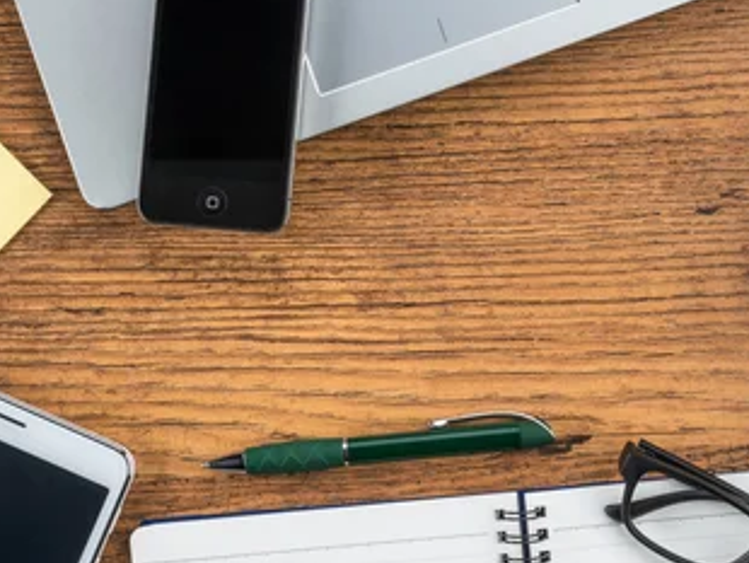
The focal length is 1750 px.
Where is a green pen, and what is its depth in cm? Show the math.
Location: (397, 445)
Edges: (208, 465), (549, 426)
Span in the image = √((549 - 208)² + (465 - 426)²) = 343 px
True span ≈ 13.5 cm
Distance from the camera = focal length × true span / span in the image = 1750 × 13.5 / 343 = 68.9 cm
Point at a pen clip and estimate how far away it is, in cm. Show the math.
Location: (486, 419)
Edges: (431, 421), (542, 419)
Span in the image = √((542 - 431)² + (421 - 419)²) = 111 px
True span ≈ 4.5 cm
Distance from the camera = focal length × true span / span in the image = 1750 × 4.5 / 111 = 70.9 cm
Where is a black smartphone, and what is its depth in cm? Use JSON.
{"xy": [225, 80], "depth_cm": 67.5}
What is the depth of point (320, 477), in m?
0.703
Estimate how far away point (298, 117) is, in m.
0.679
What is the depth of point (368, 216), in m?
0.705
